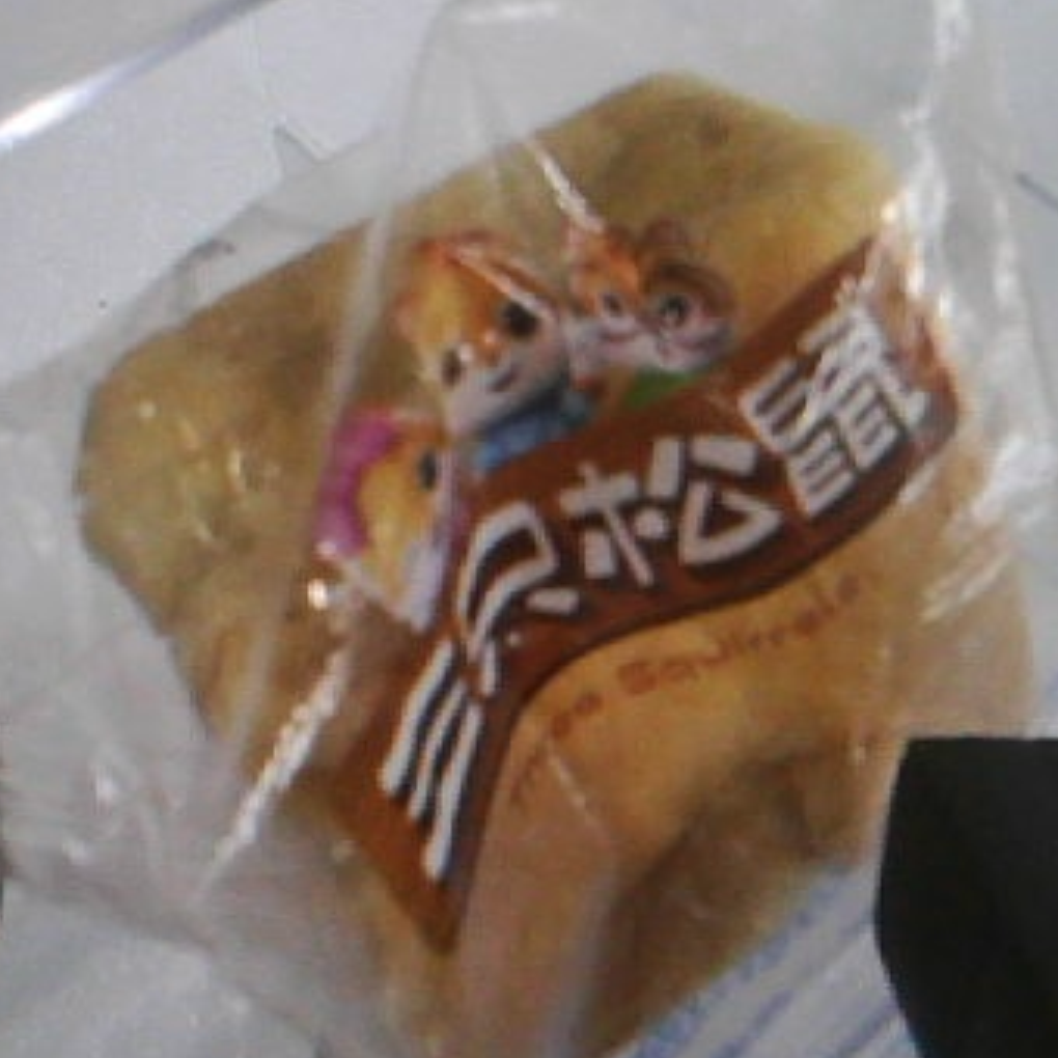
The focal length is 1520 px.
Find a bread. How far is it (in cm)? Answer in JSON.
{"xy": [686, 683], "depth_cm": 12.1}
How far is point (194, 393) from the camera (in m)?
0.119
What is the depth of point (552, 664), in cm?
11.5
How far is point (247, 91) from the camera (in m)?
0.379
